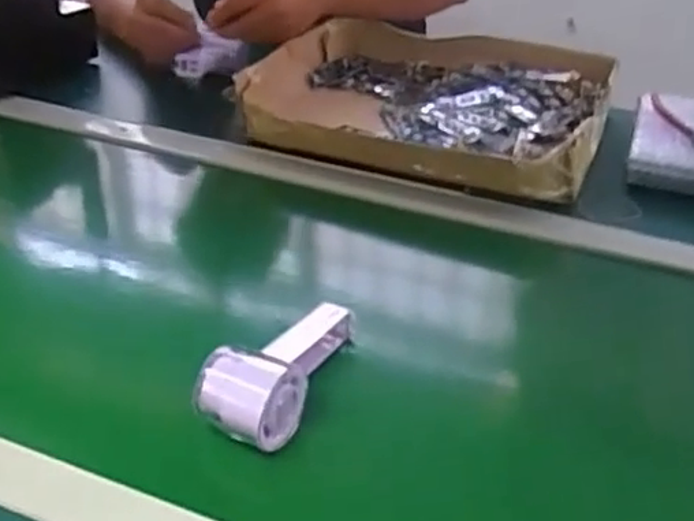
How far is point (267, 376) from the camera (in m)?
0.581
